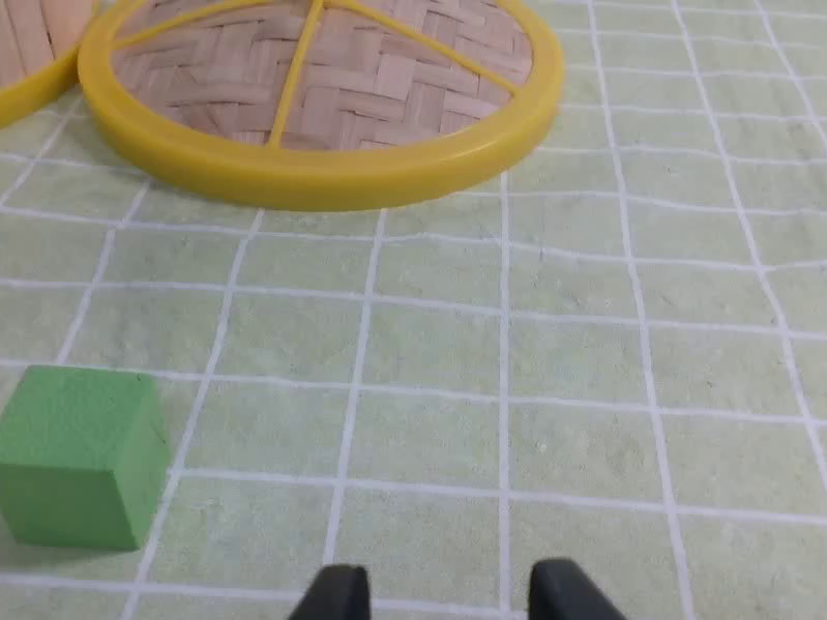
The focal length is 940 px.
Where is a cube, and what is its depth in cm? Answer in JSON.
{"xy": [75, 455], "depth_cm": 23.3}
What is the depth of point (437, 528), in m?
0.262
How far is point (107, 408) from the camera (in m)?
0.245
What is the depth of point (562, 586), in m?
0.106
